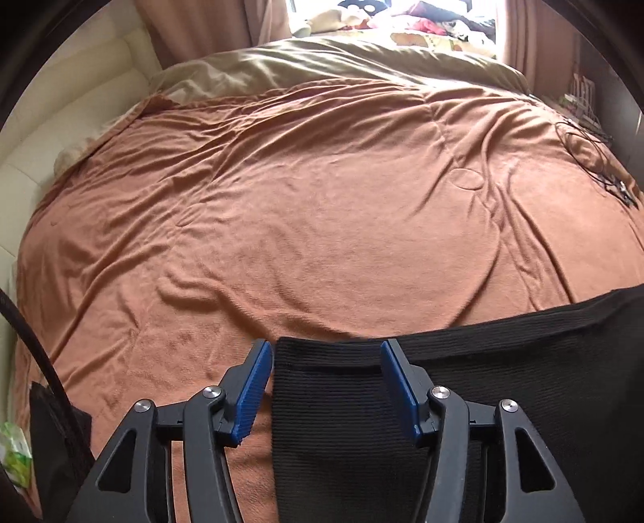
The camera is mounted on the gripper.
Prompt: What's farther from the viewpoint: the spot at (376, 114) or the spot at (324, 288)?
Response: The spot at (376, 114)

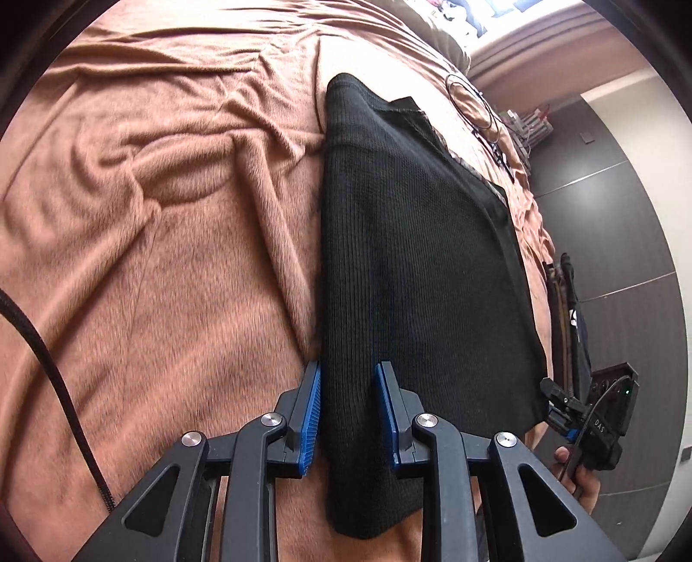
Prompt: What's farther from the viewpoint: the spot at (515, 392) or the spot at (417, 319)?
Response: The spot at (515, 392)

